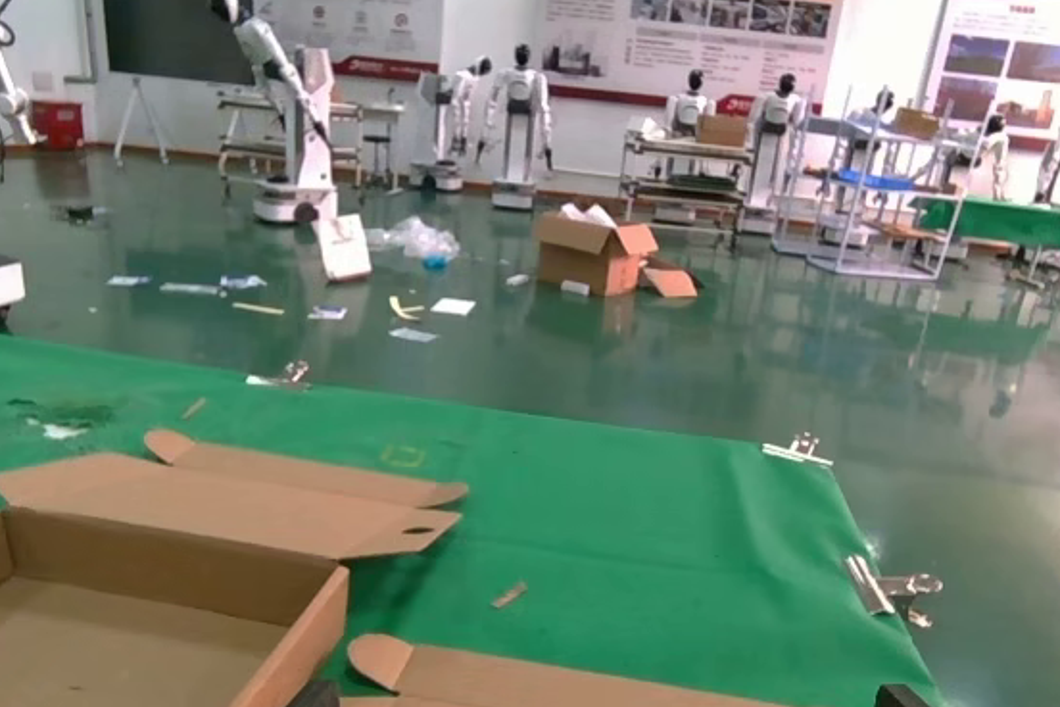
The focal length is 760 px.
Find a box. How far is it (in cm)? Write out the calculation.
Pixel: (600, 258)
Edge pixels: (541, 249), (640, 262)
Span in pixels = sqrt((640 - 541)**2 + (262 - 249)**2) = 100 px
Physical span ~ 58.7 cm
Depth = focal length * physical span / span in pixels = 760 * 58.7 / 100 = 446.1 cm
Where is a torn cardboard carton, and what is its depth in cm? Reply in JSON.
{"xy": [143, 606], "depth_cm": 48.5}
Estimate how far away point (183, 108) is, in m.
6.311
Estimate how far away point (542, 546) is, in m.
0.603
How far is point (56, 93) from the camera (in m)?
6.089
